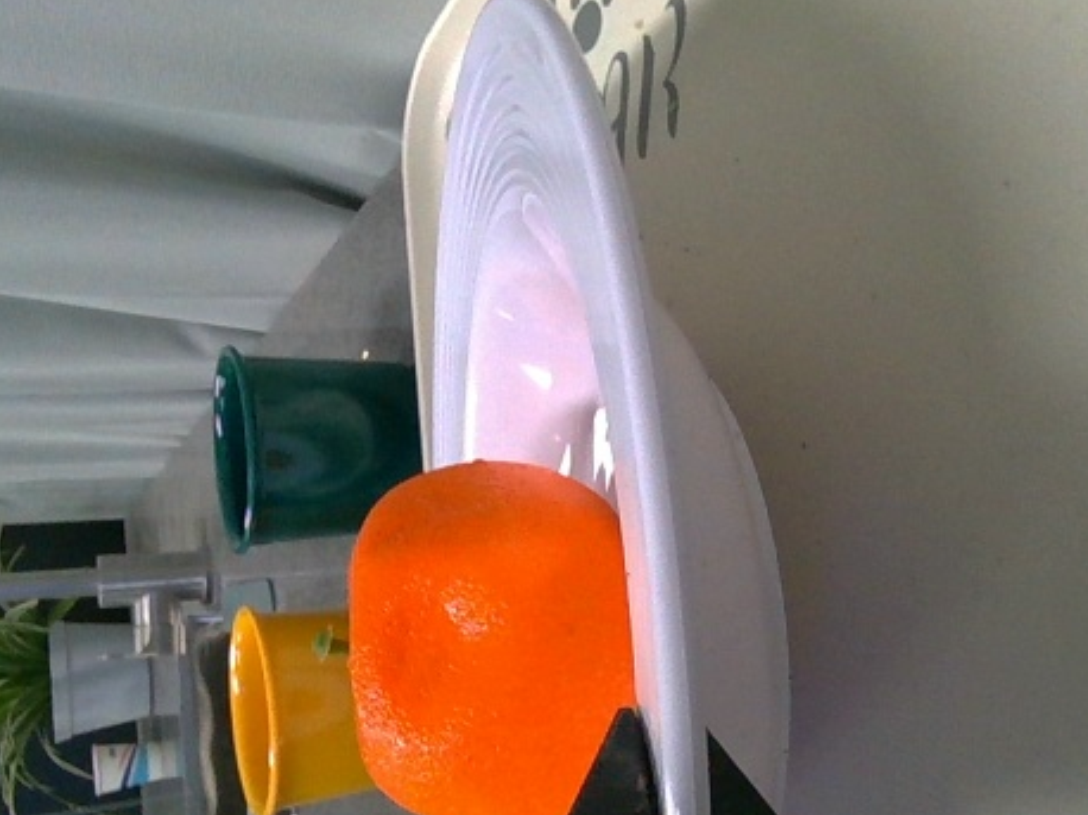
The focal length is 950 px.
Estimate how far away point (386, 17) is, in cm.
28.9
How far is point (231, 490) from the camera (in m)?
0.371
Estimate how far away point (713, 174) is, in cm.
19.1
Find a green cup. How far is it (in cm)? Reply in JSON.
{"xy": [319, 436], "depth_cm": 33.7}
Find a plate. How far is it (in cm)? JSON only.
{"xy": [561, 367], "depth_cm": 21.1}
